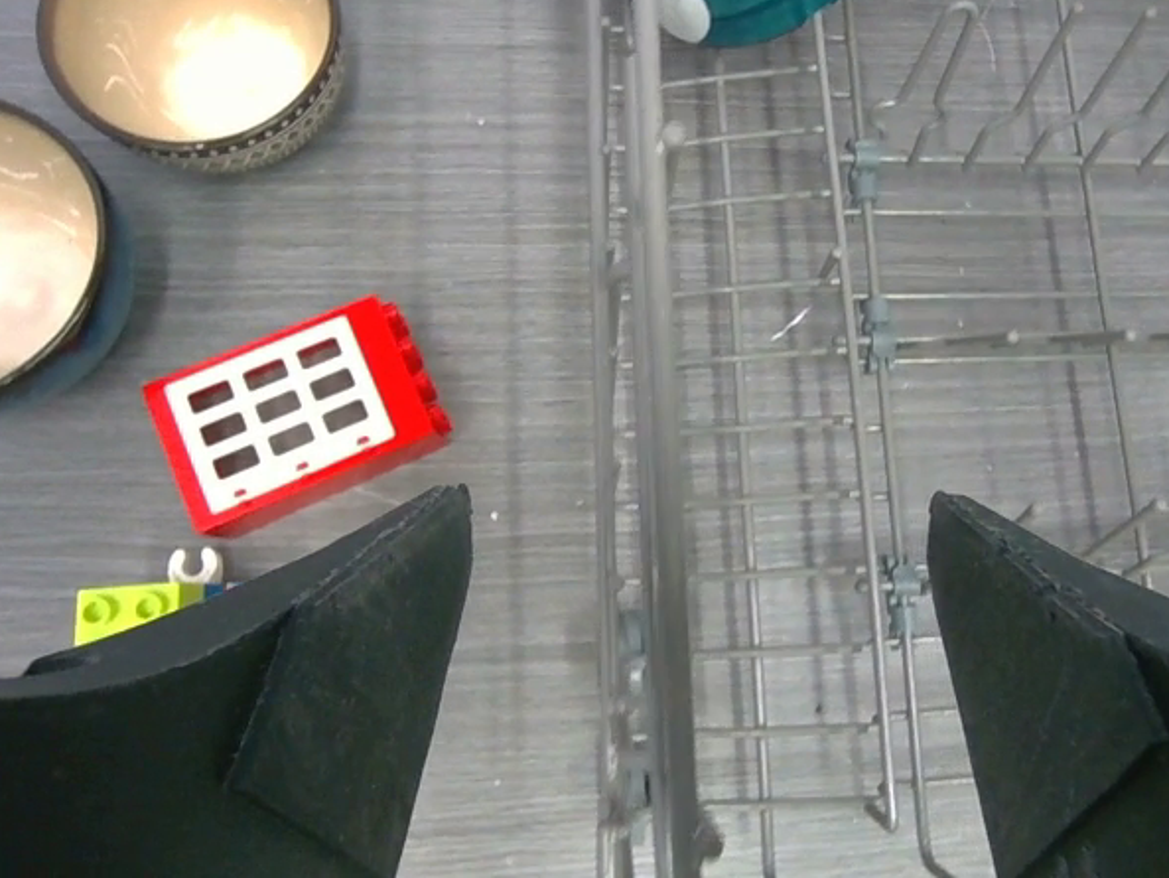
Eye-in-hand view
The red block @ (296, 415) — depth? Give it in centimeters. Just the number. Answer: 33.2
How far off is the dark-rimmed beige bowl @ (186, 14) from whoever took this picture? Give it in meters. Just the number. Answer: 0.362
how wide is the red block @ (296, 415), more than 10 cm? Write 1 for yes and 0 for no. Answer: 0
